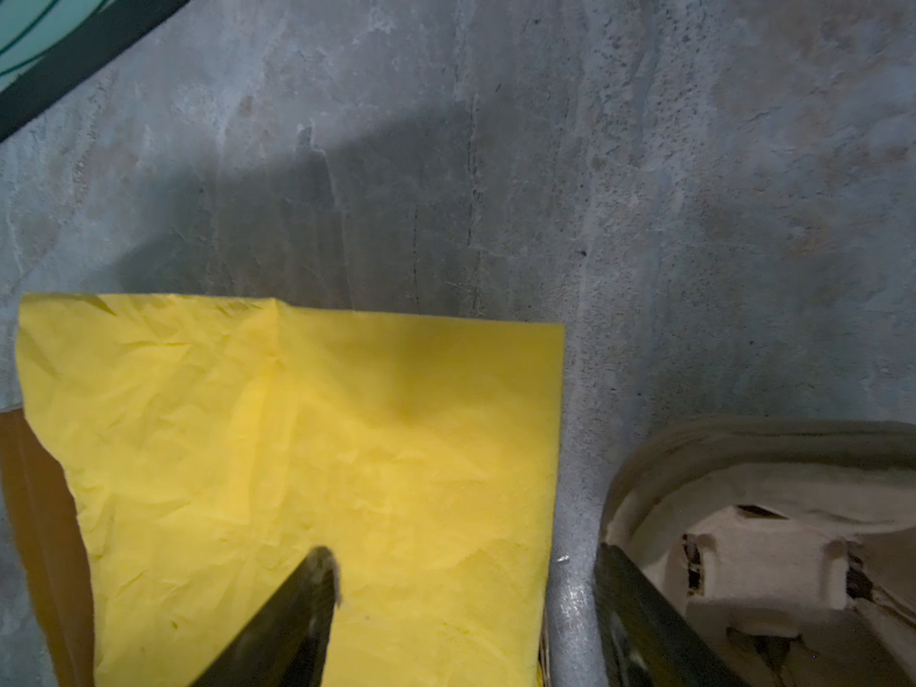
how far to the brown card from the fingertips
195 millimeters

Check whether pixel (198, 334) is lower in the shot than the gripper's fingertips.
no

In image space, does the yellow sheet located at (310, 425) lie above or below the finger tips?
above

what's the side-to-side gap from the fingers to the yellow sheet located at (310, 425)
left: 50 millimeters

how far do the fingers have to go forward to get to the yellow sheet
44 millimeters

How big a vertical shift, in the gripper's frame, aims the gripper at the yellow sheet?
up: 7 millimeters

